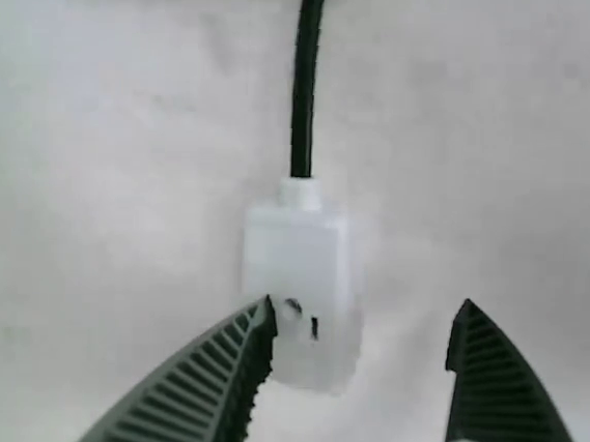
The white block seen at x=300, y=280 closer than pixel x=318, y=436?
Yes

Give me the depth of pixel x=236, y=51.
Depth: 10.3 centimeters.

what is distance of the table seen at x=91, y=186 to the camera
The depth is 11.6 centimeters.

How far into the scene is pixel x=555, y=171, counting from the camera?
I'd estimate 11.7 centimeters.

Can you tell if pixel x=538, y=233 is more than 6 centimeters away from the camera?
Yes

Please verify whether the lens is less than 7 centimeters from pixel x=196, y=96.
No

